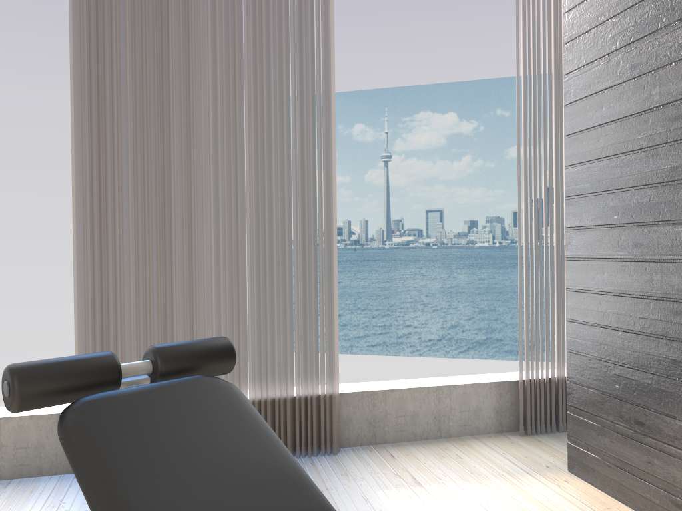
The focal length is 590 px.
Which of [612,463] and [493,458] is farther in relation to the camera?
[493,458]

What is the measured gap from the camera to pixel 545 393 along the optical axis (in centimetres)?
300

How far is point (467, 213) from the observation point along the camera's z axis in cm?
3117

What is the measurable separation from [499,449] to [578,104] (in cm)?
156

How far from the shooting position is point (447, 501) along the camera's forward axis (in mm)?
2181

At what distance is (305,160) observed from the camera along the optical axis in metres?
2.65

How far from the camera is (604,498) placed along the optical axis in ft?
7.19

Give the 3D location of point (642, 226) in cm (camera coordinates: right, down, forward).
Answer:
(103, -10, 202)

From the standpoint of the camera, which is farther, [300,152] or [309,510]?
[300,152]

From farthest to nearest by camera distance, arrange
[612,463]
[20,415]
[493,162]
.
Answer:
[493,162] > [20,415] > [612,463]

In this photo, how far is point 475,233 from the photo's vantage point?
31.1 meters

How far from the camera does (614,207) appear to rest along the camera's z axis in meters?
2.16

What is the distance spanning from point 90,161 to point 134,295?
0.58 metres

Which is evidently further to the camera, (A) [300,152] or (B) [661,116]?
(A) [300,152]

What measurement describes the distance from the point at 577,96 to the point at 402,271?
30.0 meters

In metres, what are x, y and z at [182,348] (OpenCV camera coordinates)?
(-0.32, 0.19, 1.19)

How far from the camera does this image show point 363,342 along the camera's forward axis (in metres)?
32.8

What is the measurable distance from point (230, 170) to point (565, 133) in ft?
4.70

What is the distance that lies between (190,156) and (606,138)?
1669mm

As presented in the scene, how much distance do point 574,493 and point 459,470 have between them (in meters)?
0.46

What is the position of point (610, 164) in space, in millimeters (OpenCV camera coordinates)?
(992, -337, 2175)

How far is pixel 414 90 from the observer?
105ft

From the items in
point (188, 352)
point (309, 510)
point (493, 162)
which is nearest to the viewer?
point (309, 510)
